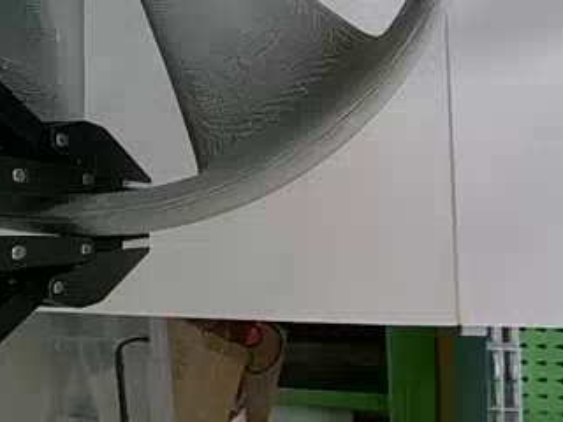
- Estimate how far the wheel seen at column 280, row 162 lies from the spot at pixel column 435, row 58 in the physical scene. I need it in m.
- The distance from the spot at pixel column 435, row 58 to the wheel seen at column 280, row 162 is 0.262 m.
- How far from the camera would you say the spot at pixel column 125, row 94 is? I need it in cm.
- The spot at pixel column 125, row 94 has a depth from the camera of 41.1 cm.
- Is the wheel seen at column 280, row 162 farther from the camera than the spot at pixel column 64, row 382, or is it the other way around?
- Seen from the camera, of the wheel seen at column 280, row 162 and the spot at pixel column 64, row 382 the further one is the spot at pixel column 64, row 382.
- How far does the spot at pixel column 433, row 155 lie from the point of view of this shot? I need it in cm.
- The spot at pixel column 433, row 155 sits 31.8 cm from the camera.
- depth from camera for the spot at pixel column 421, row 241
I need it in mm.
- From where the picture was taken, the spot at pixel column 421, row 241 is about 322 mm away.
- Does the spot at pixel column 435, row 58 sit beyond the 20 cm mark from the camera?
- Yes
